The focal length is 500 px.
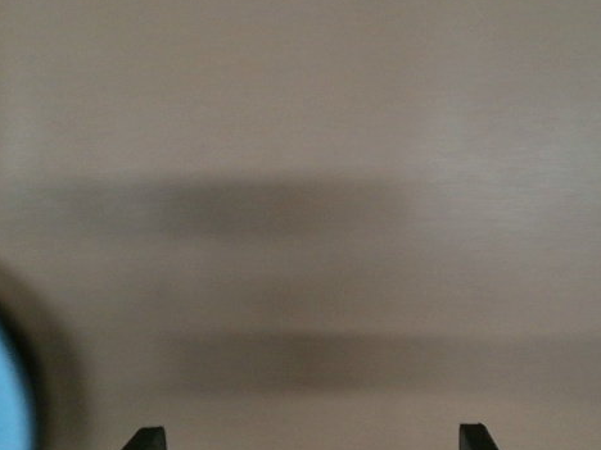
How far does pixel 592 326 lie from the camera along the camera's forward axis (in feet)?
0.761

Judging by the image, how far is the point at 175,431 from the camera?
0.272 m

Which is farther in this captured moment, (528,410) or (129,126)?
(129,126)

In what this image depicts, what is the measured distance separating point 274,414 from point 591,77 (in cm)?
23.2

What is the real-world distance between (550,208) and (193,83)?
0.614ft

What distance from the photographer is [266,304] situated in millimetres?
259

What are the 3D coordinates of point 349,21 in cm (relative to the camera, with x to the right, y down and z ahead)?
(2.4, -9.8, 24.3)

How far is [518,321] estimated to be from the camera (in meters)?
0.238

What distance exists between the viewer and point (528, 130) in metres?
0.232

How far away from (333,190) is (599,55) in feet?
0.463

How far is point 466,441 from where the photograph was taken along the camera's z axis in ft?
0.429

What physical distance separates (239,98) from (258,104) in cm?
1.0

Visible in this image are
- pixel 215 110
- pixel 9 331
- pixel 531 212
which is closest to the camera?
pixel 531 212

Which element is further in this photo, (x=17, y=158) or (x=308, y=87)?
(x=17, y=158)

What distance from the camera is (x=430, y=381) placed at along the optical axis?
0.810 ft

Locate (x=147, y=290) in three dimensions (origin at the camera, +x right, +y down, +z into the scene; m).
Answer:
(-0.080, 0.035, 0.269)

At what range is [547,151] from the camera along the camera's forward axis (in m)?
0.231

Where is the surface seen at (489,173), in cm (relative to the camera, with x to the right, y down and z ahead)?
(9.2, -2.5, 23.6)

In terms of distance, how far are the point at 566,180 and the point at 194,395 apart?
0.221 meters

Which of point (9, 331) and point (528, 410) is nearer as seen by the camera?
point (528, 410)

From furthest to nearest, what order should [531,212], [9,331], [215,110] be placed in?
[9,331]
[215,110]
[531,212]

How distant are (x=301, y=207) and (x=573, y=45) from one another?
5.95 inches

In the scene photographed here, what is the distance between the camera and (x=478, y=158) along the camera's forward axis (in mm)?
237
